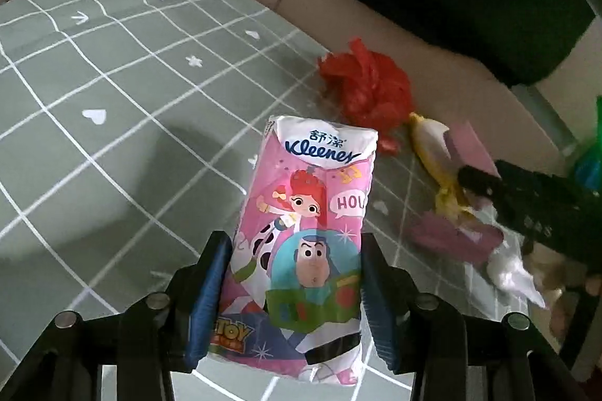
### Would the robot find the pink Kleenex tissue pack too wide for its fingers, which open to 2.1 centimeters?
yes

### Tell me whether the pink Kleenex tissue pack has to head closer to the camera or farther from the camera to reach the red bag at (373,89).
farther

### Relative to the photo, should the red bag at (373,89) be pushed down or up so it arrives at the pink Kleenex tissue pack?
down

